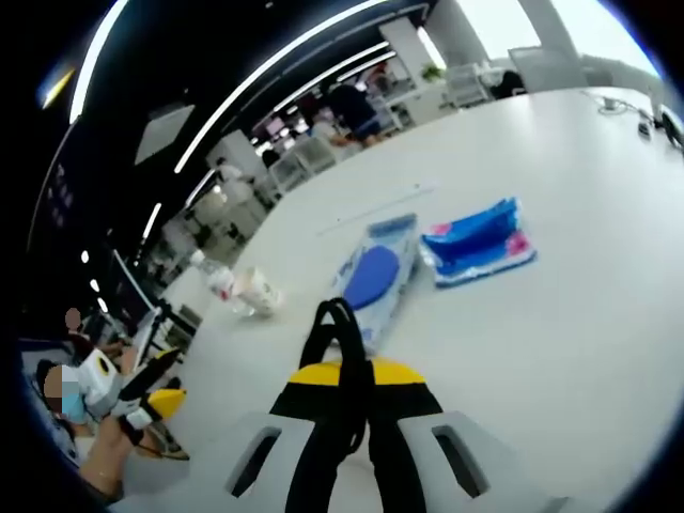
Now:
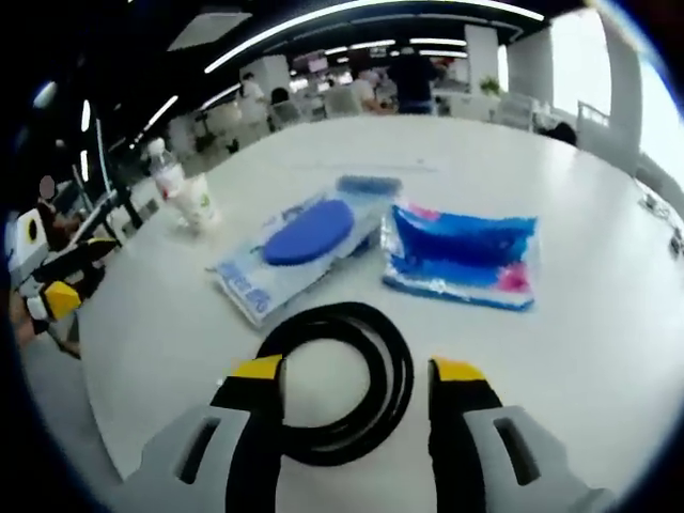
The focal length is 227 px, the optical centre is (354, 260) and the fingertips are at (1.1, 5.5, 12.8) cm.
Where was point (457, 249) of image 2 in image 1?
[474, 243]
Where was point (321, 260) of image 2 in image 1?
[390, 292]
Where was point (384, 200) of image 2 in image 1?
[410, 232]
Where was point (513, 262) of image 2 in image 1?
[512, 233]
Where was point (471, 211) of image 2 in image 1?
[472, 208]
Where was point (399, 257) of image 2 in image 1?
[440, 266]
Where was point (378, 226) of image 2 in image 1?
[418, 252]
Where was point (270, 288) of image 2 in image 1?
[368, 324]
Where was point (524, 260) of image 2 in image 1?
[518, 228]
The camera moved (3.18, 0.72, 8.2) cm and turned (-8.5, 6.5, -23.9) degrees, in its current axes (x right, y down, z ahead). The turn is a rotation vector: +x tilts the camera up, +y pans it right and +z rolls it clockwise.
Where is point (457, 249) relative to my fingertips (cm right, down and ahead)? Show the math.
In image 1: (474, 243)
Lens distortion: too large to triangulate
Depth ~ 17.5 cm
Right of the camera ~ 8.6 cm
Down from the camera ~ -0.9 cm
From the fingertips = (right, down, depth) - fingertips = (8.6, -0.9, 17.5) - (1.1, 5.5, 12.8) = (7.5, -6.4, 4.7) cm
Would the fingertips close on that exact spot? no
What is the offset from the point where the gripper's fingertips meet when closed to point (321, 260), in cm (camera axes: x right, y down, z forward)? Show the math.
In image 1: (390, 292)
Lens distortion: small
Without the rotation = (390, 292) rotated by (8.5, -6.5, 23.9) degrees = (356, 265)
Parallax in x = 356 - 321 = 35 px
Pixels from centre = 356 - 354 = 2 px
Depth = (focal length * move right - pixels from centre * move ahead) / parallax = (227 * 3.18 - 2 * 8.2) / 35 = (721.86 - 16.4) / 35 = 705.46 / 35 = 20.2 cm
Right of the camera = (x - centre x) * depth / focal length = (321 - 354) * 20.2 / 227 = -2.9 cm
Down from the camera = (y - centre y) * depth / focal length = (260 - 260) * 20.2 / 227 = 0.0 cm
From the fingertips = (right, down, depth) - fingertips = (-2.9, 0.0, 20.2) - (1.1, 5.5, 12.8) = (-4.0, -5.5, 7.4) cm
Would the fingertips close on that exact spot? no
